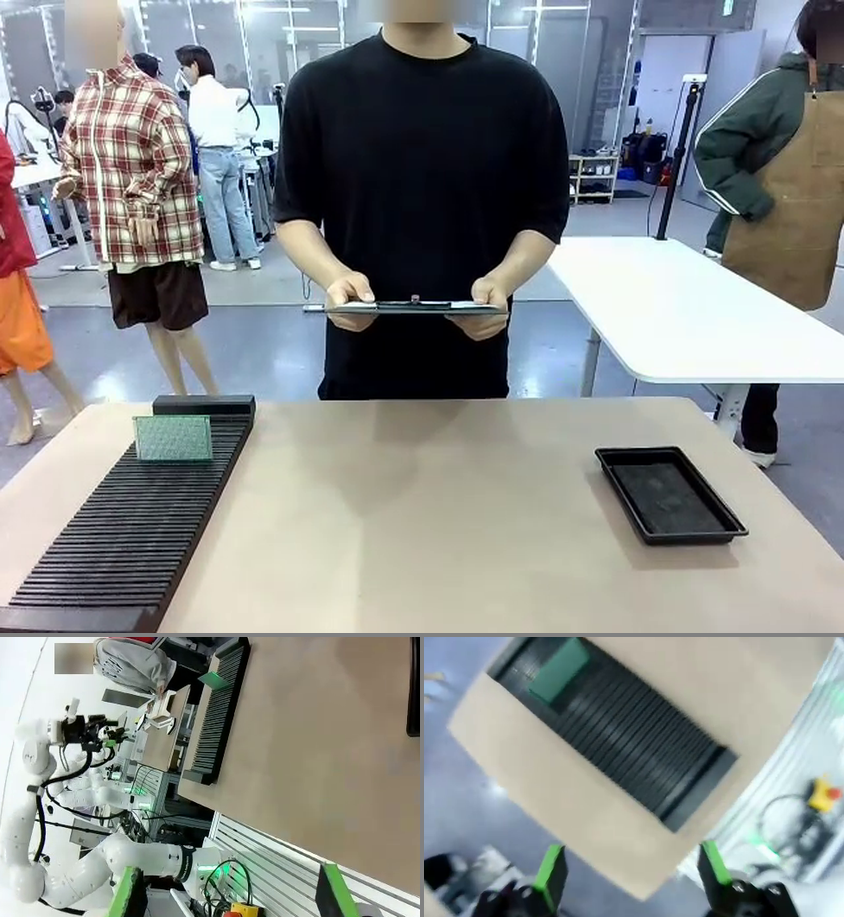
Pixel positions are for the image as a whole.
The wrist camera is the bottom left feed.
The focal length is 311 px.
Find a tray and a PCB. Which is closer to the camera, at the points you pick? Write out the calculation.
Tray: pixel (415, 673), depth ≈ 35.6 cm
PCB: pixel (213, 682), depth ≈ 98.0 cm
Comparison: 35.6 < 98.0
Closer: tray
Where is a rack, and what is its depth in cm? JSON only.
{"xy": [218, 728], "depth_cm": 92.3}
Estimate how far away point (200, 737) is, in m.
1.046
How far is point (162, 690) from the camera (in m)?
2.526
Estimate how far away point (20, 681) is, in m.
3.995
